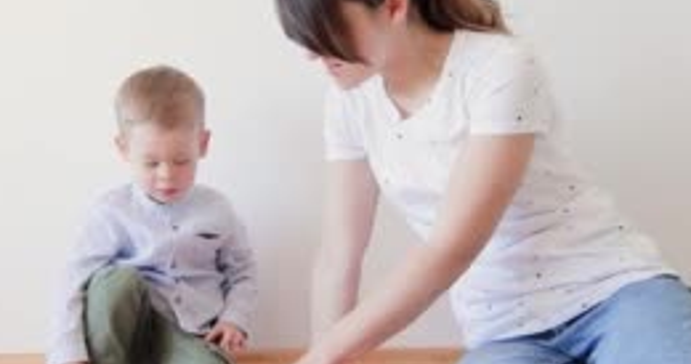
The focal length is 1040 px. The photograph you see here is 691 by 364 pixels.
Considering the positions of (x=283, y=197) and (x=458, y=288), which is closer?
(x=458, y=288)

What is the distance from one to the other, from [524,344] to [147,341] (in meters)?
0.57

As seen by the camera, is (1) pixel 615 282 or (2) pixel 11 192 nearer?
(1) pixel 615 282

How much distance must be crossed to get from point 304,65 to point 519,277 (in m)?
0.57

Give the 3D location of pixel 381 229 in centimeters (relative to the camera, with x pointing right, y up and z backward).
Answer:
(6, -7, -160)

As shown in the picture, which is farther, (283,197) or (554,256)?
(283,197)

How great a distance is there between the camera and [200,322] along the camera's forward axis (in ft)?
4.83

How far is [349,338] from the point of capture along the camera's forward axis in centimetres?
102

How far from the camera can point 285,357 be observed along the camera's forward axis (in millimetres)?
1615

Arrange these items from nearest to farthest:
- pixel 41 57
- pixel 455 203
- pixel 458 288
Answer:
1. pixel 455 203
2. pixel 458 288
3. pixel 41 57

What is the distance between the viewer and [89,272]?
4.72 feet

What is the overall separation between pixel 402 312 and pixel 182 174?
1.71ft

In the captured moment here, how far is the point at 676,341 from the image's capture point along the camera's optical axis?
1.04m

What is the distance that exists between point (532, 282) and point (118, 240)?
0.62 m

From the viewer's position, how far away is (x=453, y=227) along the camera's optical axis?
1035mm

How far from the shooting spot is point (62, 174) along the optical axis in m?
1.60

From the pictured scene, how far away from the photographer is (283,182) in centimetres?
160

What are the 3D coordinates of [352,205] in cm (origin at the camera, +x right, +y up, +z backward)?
(1, -3, -128)

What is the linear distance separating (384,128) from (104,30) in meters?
0.58

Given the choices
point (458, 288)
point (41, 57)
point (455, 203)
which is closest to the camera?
point (455, 203)

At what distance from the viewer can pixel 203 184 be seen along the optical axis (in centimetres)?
159

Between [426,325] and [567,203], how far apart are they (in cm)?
50

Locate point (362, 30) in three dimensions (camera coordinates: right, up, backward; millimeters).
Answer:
(17, 152, -1046)
